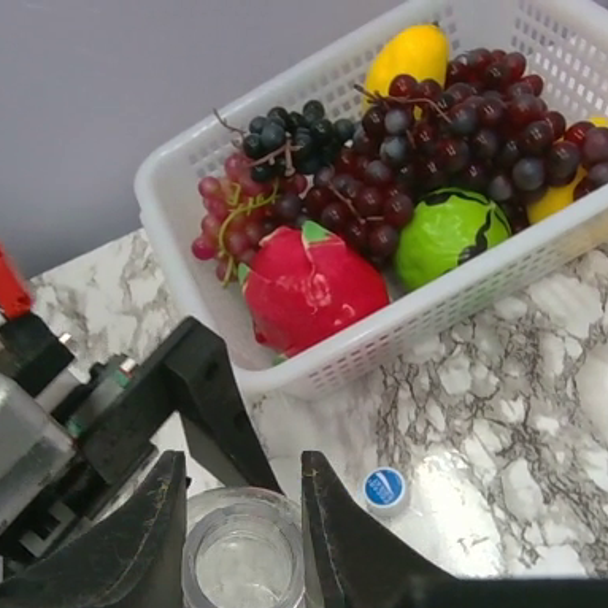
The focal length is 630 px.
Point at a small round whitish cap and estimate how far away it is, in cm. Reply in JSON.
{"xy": [386, 492], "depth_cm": 40.8}
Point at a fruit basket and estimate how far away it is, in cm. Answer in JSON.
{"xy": [600, 67], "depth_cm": 42.9}
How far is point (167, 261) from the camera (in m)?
0.45
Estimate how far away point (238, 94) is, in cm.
57.6
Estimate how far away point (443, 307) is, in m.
0.41
